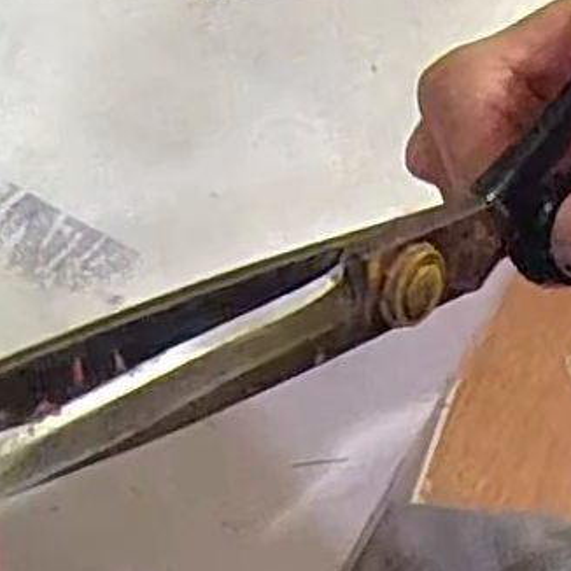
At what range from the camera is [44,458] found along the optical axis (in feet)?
0.515

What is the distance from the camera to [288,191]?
0.500m

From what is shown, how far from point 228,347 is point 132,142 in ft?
1.152

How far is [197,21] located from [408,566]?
0.310m

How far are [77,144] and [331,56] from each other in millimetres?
146

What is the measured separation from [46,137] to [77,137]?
0.050 feet

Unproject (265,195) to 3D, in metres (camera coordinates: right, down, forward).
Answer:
(-0.010, -0.042, 0.495)

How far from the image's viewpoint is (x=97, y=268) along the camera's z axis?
1.516 feet

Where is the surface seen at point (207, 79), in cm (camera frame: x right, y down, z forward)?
(-4.1, -10.7, 55.8)

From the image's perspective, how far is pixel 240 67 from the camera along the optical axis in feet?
1.854

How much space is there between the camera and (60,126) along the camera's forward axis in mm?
520

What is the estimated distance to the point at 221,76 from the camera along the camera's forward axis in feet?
1.836

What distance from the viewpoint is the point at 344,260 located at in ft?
0.660

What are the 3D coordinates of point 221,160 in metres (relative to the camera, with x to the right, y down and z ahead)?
(-0.031, -0.060, 0.511)

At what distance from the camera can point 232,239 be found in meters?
0.478

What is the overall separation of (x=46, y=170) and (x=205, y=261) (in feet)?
0.305

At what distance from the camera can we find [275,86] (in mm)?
555
